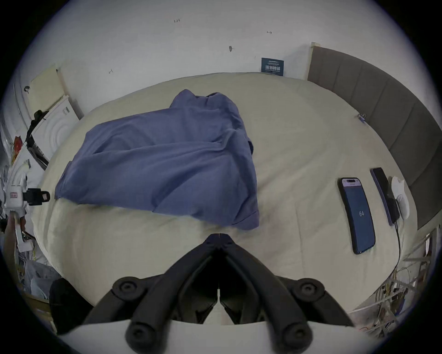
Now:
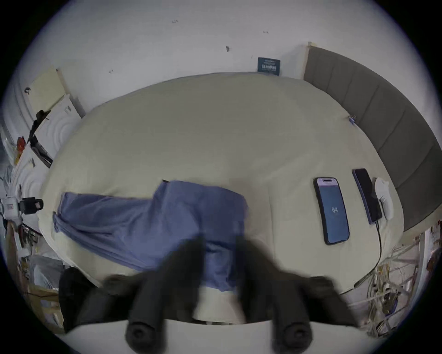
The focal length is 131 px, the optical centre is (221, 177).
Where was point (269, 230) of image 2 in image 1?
[298, 244]
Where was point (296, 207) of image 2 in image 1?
[324, 213]
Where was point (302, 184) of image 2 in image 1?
[327, 185]
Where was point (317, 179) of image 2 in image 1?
[341, 180]
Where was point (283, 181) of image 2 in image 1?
[308, 182]
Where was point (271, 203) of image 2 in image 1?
[297, 209]
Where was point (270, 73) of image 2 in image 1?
[274, 73]
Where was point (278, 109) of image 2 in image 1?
[289, 105]
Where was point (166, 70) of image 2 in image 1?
[167, 70]
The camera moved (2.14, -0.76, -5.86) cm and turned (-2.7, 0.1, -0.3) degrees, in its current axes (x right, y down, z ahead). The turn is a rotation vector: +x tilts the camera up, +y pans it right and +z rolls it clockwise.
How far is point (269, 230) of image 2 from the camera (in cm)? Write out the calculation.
Match in image 1: (298, 244)
Lens distortion: too large to triangulate
Depth by eye ≈ 21.0 cm
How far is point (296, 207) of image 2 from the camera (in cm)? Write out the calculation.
Match in image 1: (324, 213)
Lens distortion: too large to triangulate
Depth by eye ≈ 22.7 cm
